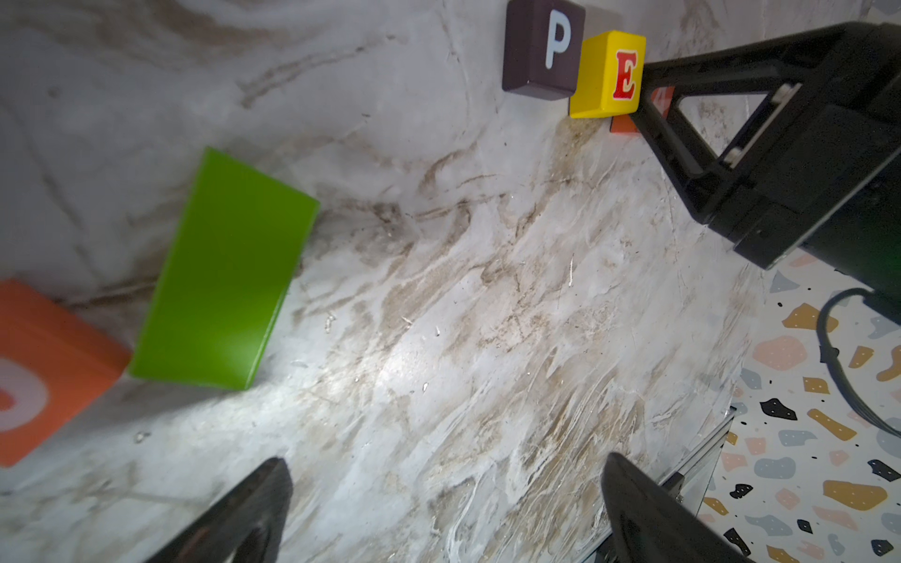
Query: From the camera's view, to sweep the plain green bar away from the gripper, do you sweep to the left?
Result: yes
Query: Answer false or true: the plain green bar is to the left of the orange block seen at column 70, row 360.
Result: false
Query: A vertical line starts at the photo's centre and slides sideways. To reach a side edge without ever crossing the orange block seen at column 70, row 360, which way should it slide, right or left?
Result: right
